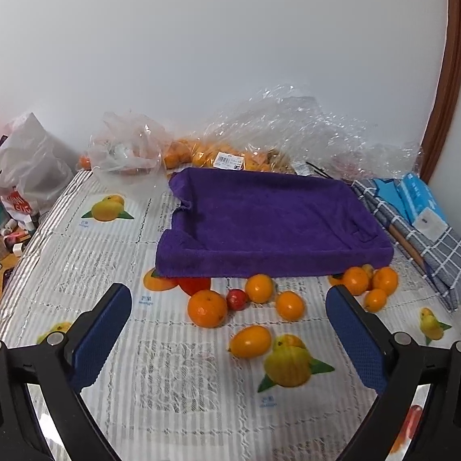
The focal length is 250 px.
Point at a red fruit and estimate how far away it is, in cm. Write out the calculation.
Pixel: (191, 285)
Endpoints: (180, 287), (210, 286)
Apparent size = √((210 - 180)² + (287 - 286)²) = 30 px
Real size ≈ 3.6 cm
Depth = focal length × real size / apparent size = 250 × 3.6 / 30 = 30.0 cm
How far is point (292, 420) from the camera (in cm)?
16.8
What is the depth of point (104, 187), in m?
0.417
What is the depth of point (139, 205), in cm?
39.4
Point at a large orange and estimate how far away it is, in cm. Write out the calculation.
Pixel: (207, 307)
Endpoints: (187, 308), (227, 308)
Apparent size = 227 - 187 = 40 px
Real size ≈ 4.1 cm
Depth = focal length × real size / apparent size = 250 × 4.1 / 40 = 25.6 cm
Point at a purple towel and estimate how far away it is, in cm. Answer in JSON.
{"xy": [238, 223], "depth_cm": 38.3}
